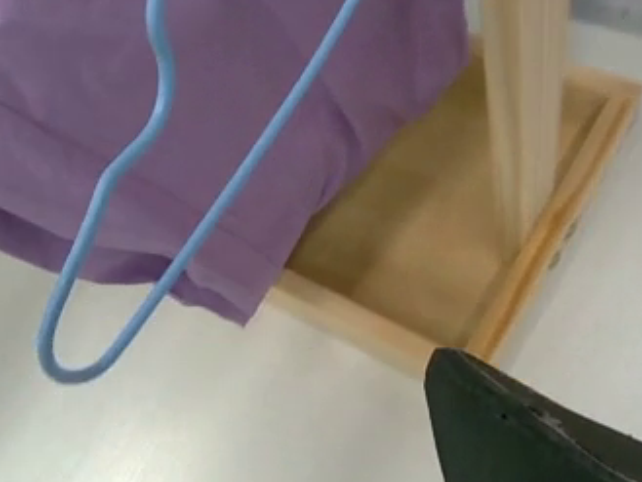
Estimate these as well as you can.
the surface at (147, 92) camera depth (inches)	12.3
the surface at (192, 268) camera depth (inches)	14.7
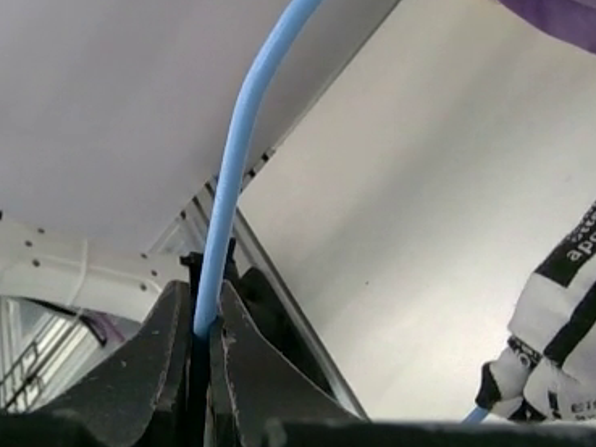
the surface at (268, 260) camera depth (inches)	30.8
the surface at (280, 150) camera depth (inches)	33.7
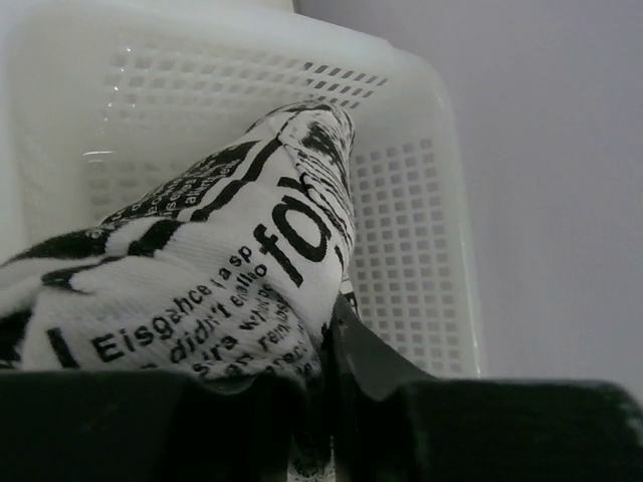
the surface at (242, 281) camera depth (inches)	3.8
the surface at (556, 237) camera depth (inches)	10.1
